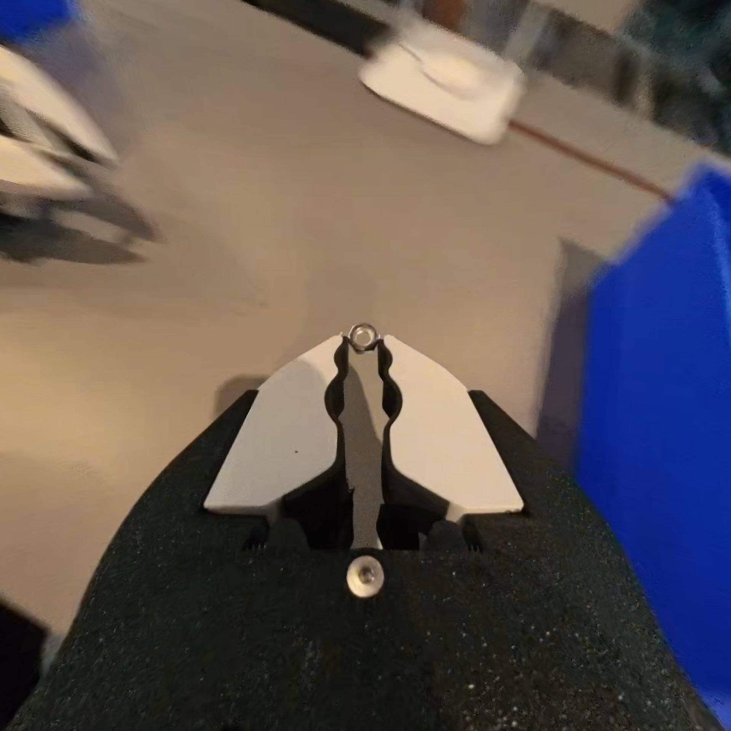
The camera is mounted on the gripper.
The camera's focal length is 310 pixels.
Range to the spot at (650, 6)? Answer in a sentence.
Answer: It's roughly 100.5 inches from the lens.
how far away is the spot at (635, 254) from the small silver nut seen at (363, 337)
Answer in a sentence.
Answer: That's roughly 9.6 inches.
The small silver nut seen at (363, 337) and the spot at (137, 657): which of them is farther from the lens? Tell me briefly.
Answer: Looks like the small silver nut seen at (363, 337).
